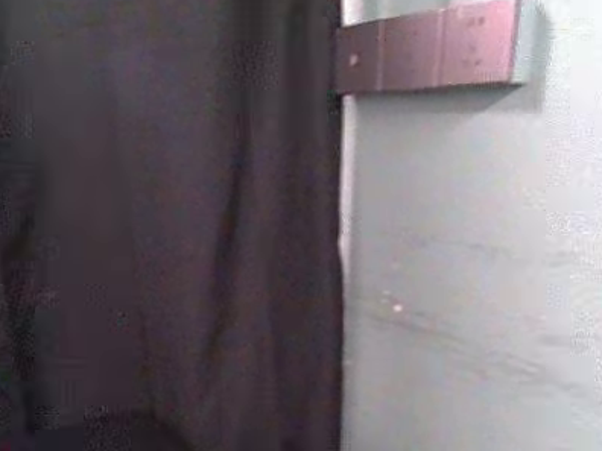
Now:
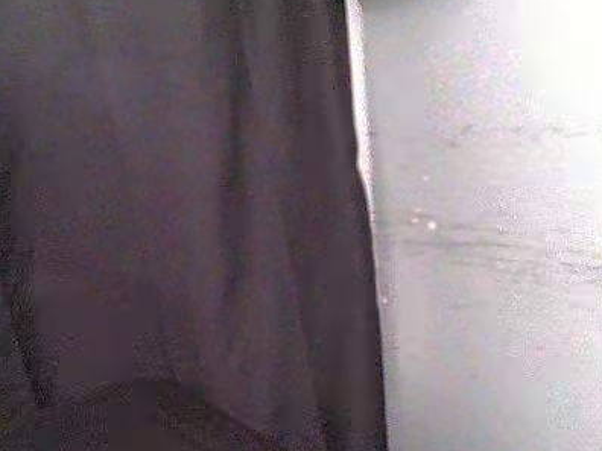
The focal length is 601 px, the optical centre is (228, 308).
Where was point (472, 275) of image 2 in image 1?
[427, 358]
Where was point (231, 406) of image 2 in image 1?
[203, 442]
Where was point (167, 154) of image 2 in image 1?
[174, 216]
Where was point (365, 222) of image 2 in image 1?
[341, 295]
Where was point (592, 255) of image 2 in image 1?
[527, 362]
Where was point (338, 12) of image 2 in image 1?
[339, 111]
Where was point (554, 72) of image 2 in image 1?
[513, 205]
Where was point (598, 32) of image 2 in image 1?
[551, 183]
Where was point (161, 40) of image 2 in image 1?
[181, 117]
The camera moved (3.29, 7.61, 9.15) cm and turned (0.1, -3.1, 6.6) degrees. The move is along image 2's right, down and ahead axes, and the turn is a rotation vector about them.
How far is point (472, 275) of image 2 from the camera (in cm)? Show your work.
Same point in image 1: (427, 358)
Lens distortion: small
Corrected for the turn = (427, 358) rotated by (-0.1, 3.1, -6.6) degrees = (468, 334)
Shift in y = 334 − 275 = 59 px
Pixels from centre = 334 − 308 = 26 px
Depth = (focal length × move down − pixels from centre × move ahead) / shift = (601 × 7.61 − 26 × 9.15) / 59 = (4573.61 − 237.9) / 59 = 4335.71 / 59 = 73.5 cm
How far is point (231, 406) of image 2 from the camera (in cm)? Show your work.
Same point in image 1: (203, 442)
Lens distortion: small
Corrected for the turn = (203, 442) rotated by (-0.1, 3.1, -6.6) degrees = (251, 443)
Shift in y = 443 − 406 = 37 px
Pixels from centre = 443 − 308 = 135 px
Depth = (focal length × move down − pixels from centre × move ahead) / shift = (601 × 7.61 − 135 × 9.15) / 37 = (4573.61 − 1235.25) / 37 = 3338.36 / 37 = 90.2 cm
